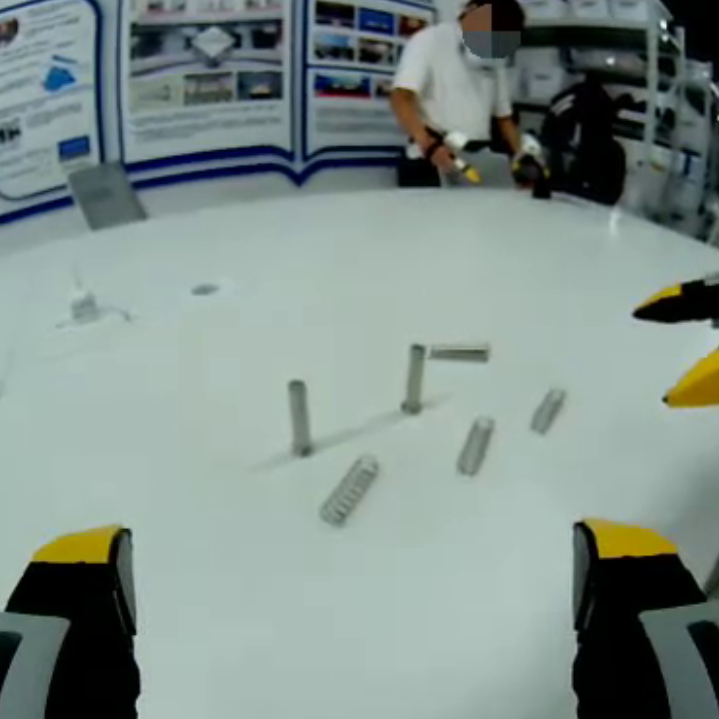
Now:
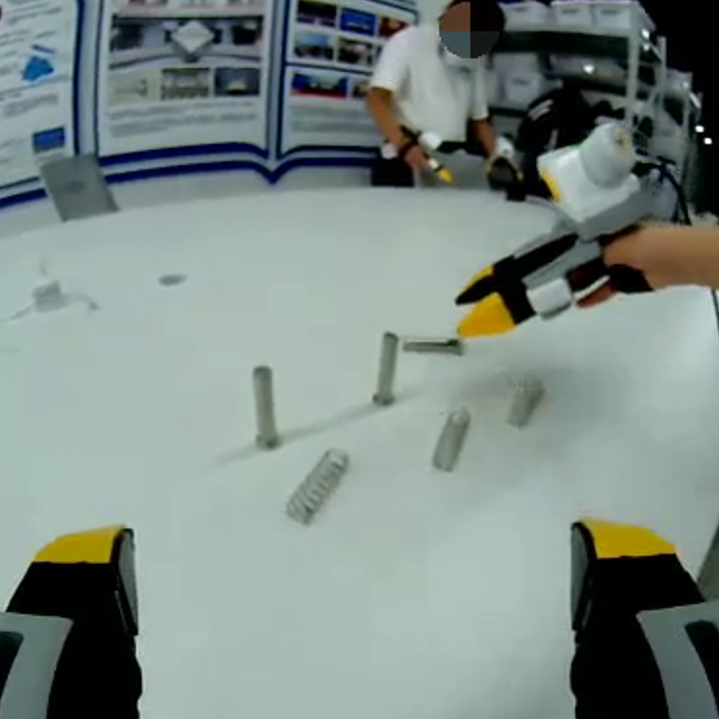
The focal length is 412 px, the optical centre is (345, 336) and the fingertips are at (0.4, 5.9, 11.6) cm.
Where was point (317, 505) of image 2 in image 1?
[348, 509]
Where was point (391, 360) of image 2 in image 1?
[418, 370]
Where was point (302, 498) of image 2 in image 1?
[334, 503]
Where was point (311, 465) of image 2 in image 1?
[343, 472]
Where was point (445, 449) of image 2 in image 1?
[470, 455]
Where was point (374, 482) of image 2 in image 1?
[403, 488]
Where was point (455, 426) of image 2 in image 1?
[480, 432]
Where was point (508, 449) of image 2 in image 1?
[530, 454]
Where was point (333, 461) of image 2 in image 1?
[364, 468]
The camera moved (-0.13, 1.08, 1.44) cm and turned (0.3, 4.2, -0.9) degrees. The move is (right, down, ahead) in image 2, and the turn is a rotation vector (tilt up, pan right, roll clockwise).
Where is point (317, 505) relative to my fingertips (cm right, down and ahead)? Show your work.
Same point in image 1: (348, 509)
Lens distortion: small
Without the rotation = (348, 509) rotated by (-0.3, -4.2, 0.9) degrees = (315, 512)
Disparity in y = 512 - 505 = 7 px, too small to triangulate
Estimated depth ≈ 22.2 cm
Right of the camera ≈ -1.6 cm
Down from the camera ≈ 9.7 cm
Offset = (right, down, depth) - fingertips = (-1.6, 9.7, 22.2) - (0.4, 5.9, 11.6) = (-2.0, 3.8, 10.6) cm
Would closing now pinch that exact spot? no
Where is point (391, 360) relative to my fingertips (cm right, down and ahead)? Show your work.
Same point in image 1: (418, 370)
Lens distortion: small
Without the rotation = (418, 370) rotated by (-0.3, -4.2, 0.9) degrees = (387, 373)
Disparity in y = 373 - 360 = 13 px
Pixels from centre = 373 - 336 = 37 px
Depth = (focal length × move down - pixels from centre × move ahead) / disparity = (412 × 1.08 - 37 × 1.44) / 13 = (444.96 - 53.28) / 13 = 391.68 / 13 = 30.1 cm
Right of the camera = (x - centre x) × depth / focal length = (391 - 345) × 30.1 / 412 = 3.4 cm
Down from the camera = (y - centre y) × depth / focal length = (360 - 336) × 30.1 / 412 = 1.8 cm
Offset = (right, down, depth) - fingertips = (3.4, 1.8, 30.1) - (0.4, 5.9, 11.6) = (3.0, -4.1, 18.5) cm
Would closing now pinch that exact spot? no
